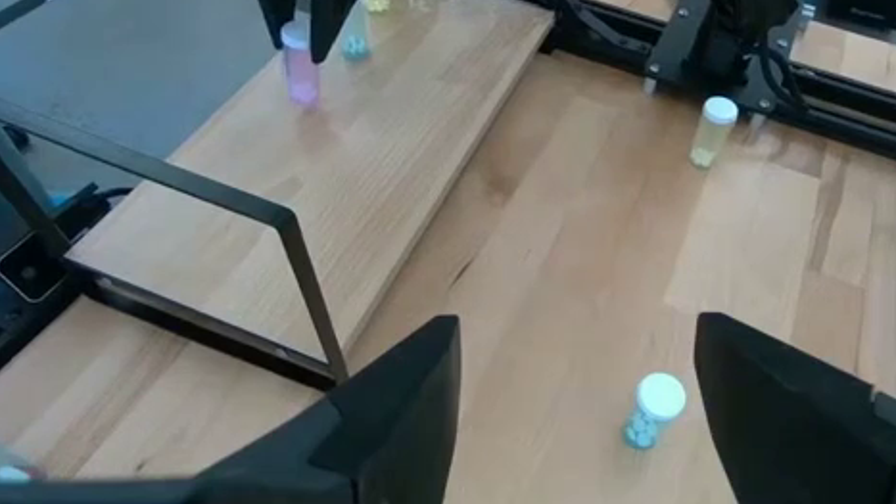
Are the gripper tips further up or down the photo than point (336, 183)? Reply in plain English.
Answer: The gripper tips are further down in the photo.
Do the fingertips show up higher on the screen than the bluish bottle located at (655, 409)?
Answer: Yes.
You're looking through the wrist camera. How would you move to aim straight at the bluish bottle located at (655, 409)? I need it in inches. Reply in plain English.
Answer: 2.3 inches right and 6.2 inches down, roughly.
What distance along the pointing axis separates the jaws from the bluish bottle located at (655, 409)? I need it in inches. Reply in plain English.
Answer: Still 7.7 inches.
